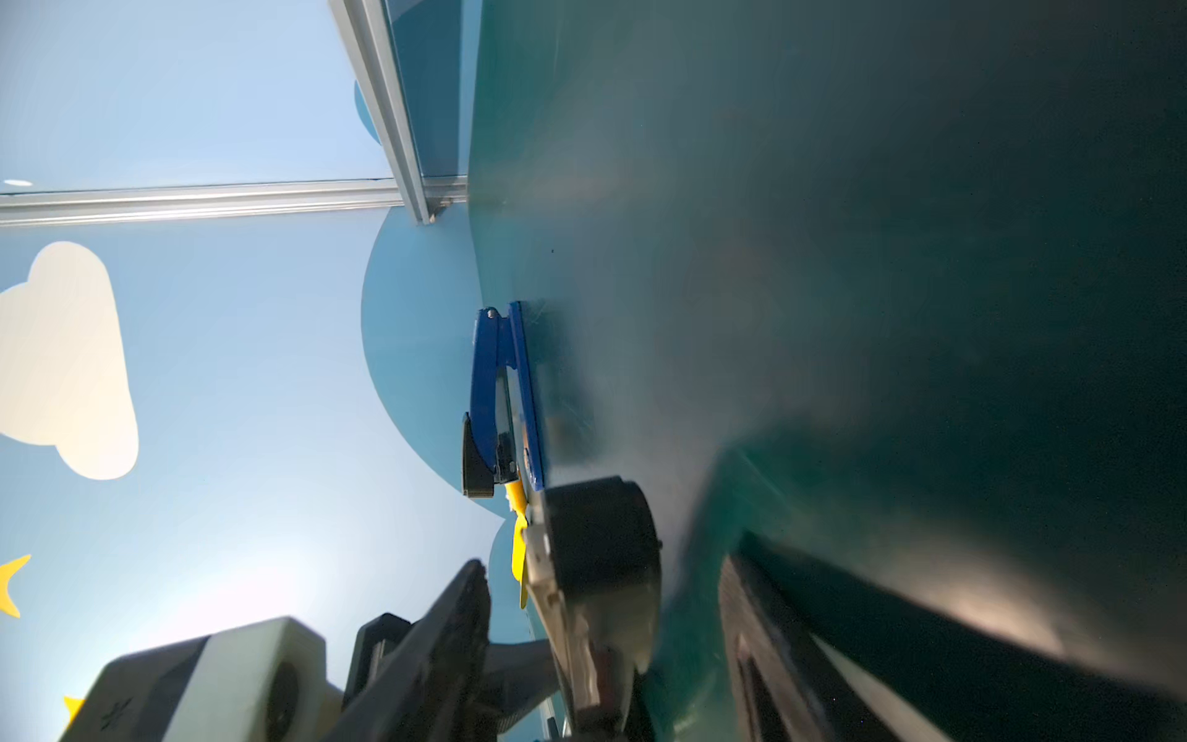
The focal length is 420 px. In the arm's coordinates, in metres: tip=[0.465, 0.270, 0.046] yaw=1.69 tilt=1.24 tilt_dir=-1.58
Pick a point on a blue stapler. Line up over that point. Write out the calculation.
Blue stapler: at (501, 346)
Spot straight below the gripper: (593, 577)
Offset right in the image ≈ -0.257 m
Offset up in the image ≈ -0.040 m (as if seen from straight overhead; perspective puts the point's pixel above the landing spot)
Image right, in the arm's axes = (cos(yaw), sin(yaw)) = (cos(1.69), sin(1.69)) = (-0.119, 0.993)
Image up, in the arm's axes = (-sin(yaw), cos(yaw)) = (-0.993, -0.119)
Move = offset right * image right + offset up * image up = -0.257 * (-0.119, 0.993) + (-0.040) * (-0.993, -0.119) = (0.070, -0.250) m
New position = tip + move = (0.465, 0.270) + (0.070, -0.250) = (0.535, 0.020) m
Distance to move = sqrt(0.070^2 + (-0.250)^2) = 0.260 m
Lined up already (within 0.02 m)? 0.260 >= 0.02, so no
